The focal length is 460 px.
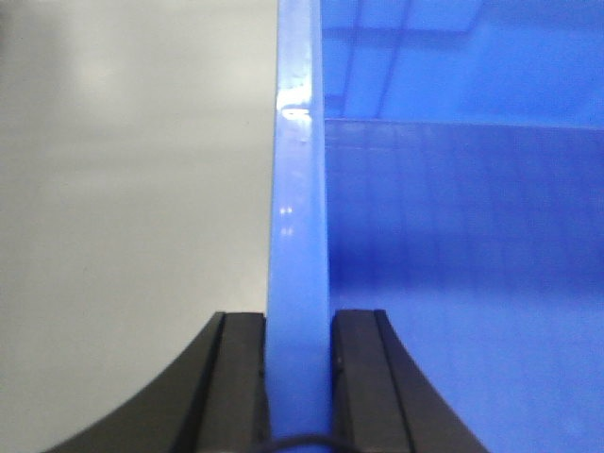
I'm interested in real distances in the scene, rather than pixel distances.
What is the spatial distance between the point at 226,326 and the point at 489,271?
23.2 centimetres

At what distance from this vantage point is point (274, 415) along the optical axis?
9.8 cm

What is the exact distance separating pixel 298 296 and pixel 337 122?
24.1 centimetres

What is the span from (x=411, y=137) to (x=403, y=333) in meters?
0.137

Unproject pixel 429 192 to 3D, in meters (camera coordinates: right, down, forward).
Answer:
(0.093, -0.009, 0.313)

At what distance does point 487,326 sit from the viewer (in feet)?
0.902

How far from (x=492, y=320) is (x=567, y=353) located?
0.045 m

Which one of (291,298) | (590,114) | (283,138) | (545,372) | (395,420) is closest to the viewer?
(395,420)

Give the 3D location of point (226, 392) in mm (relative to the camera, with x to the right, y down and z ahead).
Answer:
(-12, 34, 87)

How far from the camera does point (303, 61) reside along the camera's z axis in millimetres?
166

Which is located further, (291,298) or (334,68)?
(334,68)

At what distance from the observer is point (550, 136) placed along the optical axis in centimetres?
33.7

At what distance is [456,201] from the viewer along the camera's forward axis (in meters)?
0.312

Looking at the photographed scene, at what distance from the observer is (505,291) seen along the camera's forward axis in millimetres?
286

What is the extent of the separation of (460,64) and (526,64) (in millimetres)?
40

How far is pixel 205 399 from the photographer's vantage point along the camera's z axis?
84mm

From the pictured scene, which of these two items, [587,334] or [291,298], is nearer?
[291,298]

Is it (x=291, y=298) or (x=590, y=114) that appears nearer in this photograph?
(x=291, y=298)

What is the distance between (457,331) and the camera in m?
0.273

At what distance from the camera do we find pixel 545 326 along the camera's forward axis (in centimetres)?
27.7

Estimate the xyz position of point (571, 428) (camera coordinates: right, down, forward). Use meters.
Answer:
(0.150, 0.119, 0.252)

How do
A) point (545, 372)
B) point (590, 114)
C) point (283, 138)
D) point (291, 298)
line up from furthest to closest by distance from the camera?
point (590, 114) → point (545, 372) → point (283, 138) → point (291, 298)

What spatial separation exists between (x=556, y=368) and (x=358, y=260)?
0.124 m
